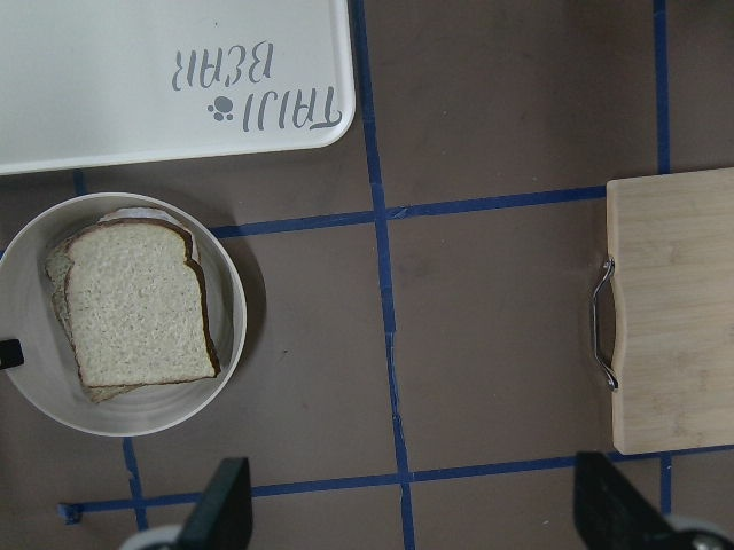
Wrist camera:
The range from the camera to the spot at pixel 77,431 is 47.3 cm.
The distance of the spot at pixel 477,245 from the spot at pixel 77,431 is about 38.8 cm.
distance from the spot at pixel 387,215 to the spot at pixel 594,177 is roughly 17.3 cm
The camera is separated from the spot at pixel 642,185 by 42.5 cm.
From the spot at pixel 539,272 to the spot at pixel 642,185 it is 10.5 cm.
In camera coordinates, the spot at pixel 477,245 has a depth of 44.8 cm.
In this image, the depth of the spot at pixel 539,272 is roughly 45.1 cm.
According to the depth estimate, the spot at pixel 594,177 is 43.8 cm from the camera.
